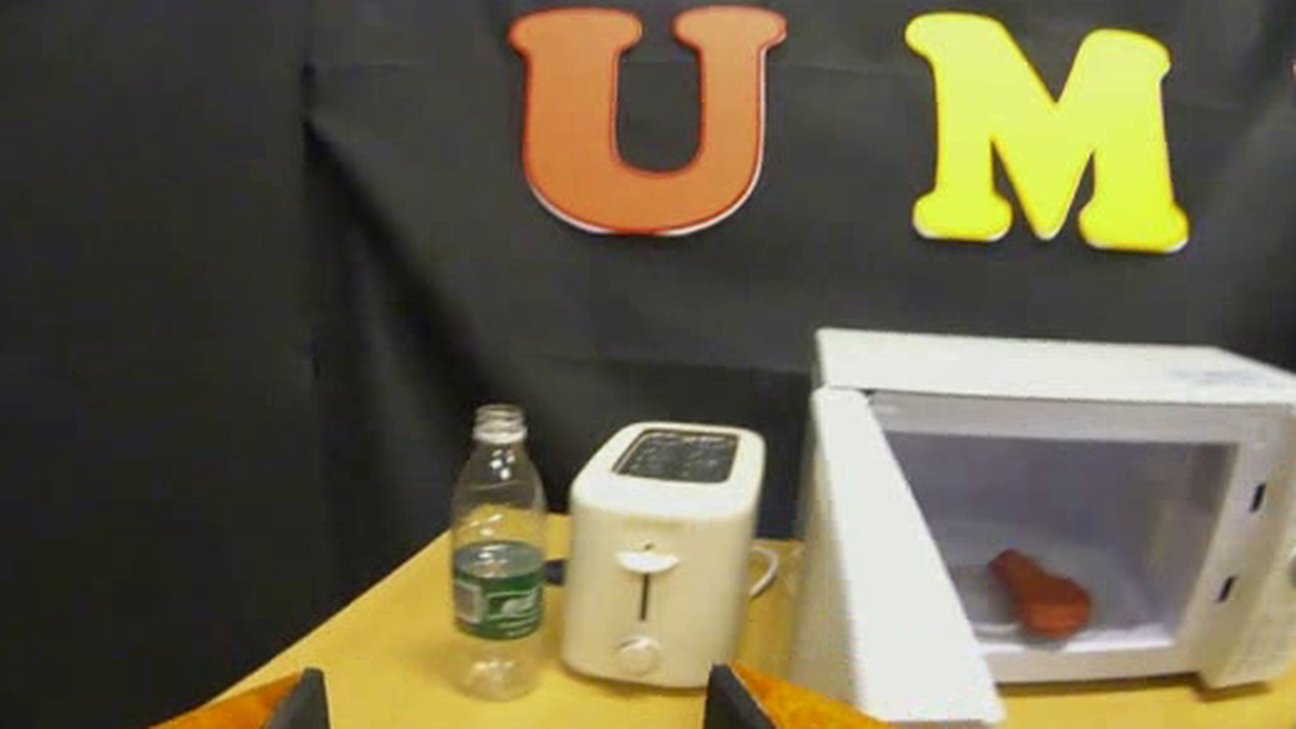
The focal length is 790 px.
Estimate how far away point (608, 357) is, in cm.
89.1
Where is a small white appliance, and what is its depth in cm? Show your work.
Location: (665, 491)
Endpoints: (569, 543), (750, 563)
Apparent size = √((750 - 569)² + (563 - 543)²) = 182 px
True size ≈ 11.6 cm
Distance = focal length × true size / apparent size = 790 × 11.6 / 182 = 50.4 cm
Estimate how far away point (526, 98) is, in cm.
88.9
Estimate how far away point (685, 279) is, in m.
0.863
